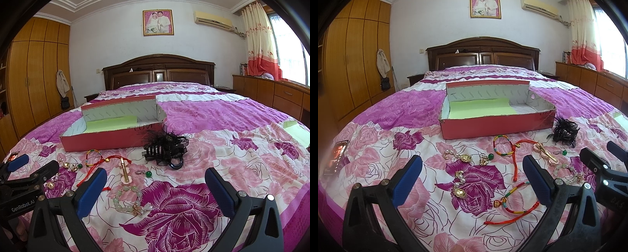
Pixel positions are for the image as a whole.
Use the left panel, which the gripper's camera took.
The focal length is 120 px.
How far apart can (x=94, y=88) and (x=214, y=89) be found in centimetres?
214.8

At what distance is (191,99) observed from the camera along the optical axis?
0.712 metres

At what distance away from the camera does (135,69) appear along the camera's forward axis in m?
1.866

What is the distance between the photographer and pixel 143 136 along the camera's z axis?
25.1 cm

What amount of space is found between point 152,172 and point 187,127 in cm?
17.8

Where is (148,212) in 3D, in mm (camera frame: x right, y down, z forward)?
(-9, 92, 120)

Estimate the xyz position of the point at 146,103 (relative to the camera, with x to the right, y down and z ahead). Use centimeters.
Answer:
(-3.0, -10.0, 37.3)

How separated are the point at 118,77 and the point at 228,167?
215.8cm

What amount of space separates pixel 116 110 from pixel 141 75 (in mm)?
1746

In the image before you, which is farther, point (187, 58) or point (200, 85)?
point (187, 58)

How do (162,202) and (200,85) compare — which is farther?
(200,85)

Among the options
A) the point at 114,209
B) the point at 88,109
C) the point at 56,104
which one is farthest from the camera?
the point at 56,104

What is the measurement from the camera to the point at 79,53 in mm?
1655

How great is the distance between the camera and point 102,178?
0.319 ft

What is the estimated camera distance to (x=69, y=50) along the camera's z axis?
1595mm

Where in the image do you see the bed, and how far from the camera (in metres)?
[241, 162], 0.165 metres

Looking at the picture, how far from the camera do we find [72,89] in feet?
6.569

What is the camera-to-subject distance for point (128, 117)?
39.5cm
